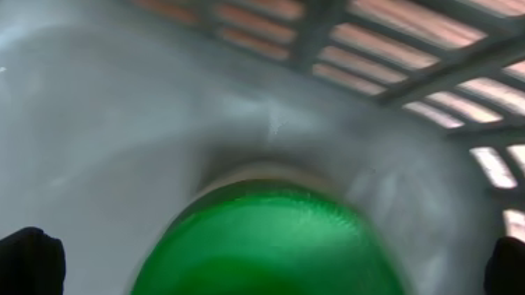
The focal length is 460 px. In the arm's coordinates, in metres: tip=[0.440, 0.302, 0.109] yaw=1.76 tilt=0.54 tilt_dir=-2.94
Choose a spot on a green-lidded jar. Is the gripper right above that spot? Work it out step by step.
Green-lidded jar: at (270, 269)
Spot straight below the gripper: (264, 255)
Gap right in the image ~ 0.001 m
Gap up in the image ~ -0.002 m
Image right, in the arm's axes = (cos(yaw), sin(yaw)) = (cos(1.76), sin(1.76)) = (-0.188, 0.982)
Image up, in the arm's axes = (-sin(yaw), cos(yaw)) = (-0.982, -0.188)
Move = gap right * image right + gap up * image up = 0.001 * (-0.188, 0.982) + (-0.002) * (-0.982, -0.188) = (0.002, 0.001) m
Target = tip + move = (0.440, 0.302) + (0.002, 0.001) = (0.442, 0.303) m
Length of the move = sqrt(0.002**2 + 0.001**2) = 0.002 m
Lined up (within 0.02 m)? 0.002 < 0.02, so yes
